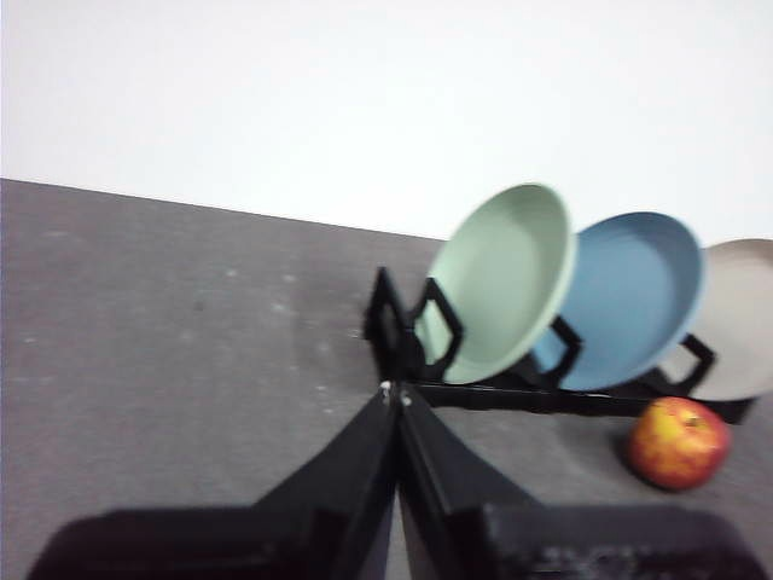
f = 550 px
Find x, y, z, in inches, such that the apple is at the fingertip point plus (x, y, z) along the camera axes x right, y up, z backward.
(8.8, -3.6, -11.9)
